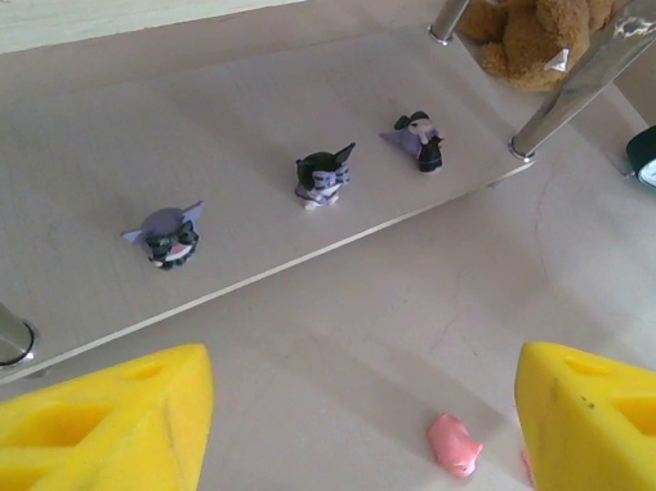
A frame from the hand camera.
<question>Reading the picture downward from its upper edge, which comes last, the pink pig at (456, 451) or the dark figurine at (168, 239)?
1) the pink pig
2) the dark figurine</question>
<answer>1)</answer>
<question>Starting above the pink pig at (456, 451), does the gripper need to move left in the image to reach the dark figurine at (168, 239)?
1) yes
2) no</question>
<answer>1)</answer>
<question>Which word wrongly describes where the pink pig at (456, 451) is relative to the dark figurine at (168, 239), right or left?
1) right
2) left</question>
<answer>2)</answer>
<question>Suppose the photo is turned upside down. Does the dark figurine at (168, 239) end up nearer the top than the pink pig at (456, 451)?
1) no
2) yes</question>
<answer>1)</answer>
